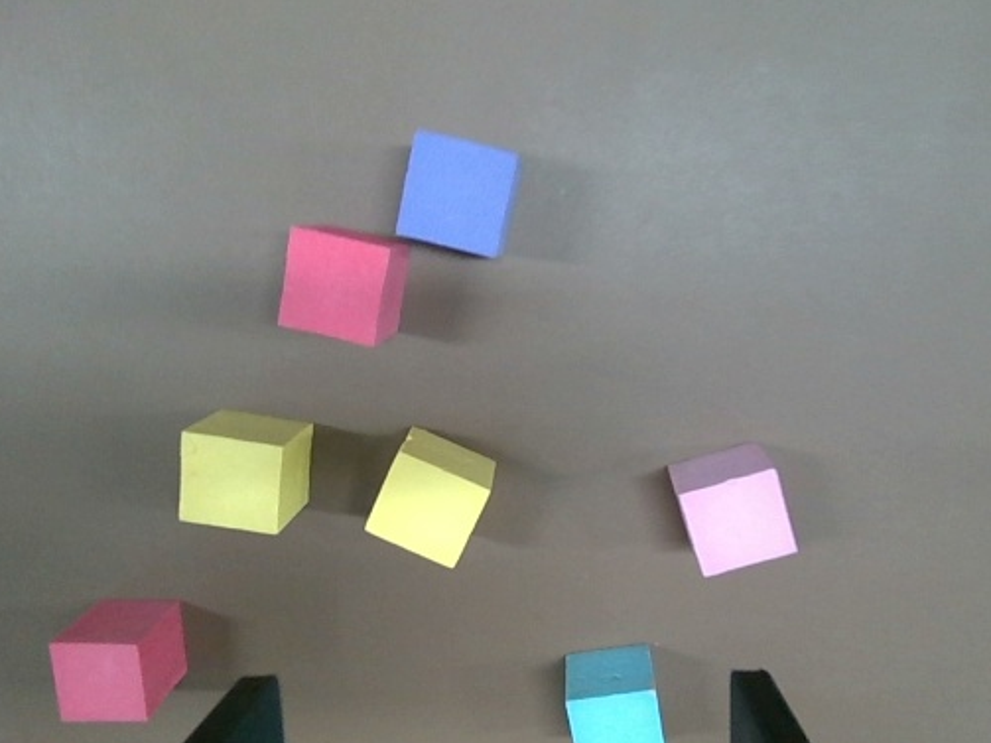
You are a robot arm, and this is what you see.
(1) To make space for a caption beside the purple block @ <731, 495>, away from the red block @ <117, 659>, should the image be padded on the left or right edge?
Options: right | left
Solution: right
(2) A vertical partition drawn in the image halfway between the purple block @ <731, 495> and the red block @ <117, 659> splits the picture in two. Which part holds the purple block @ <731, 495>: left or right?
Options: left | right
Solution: right
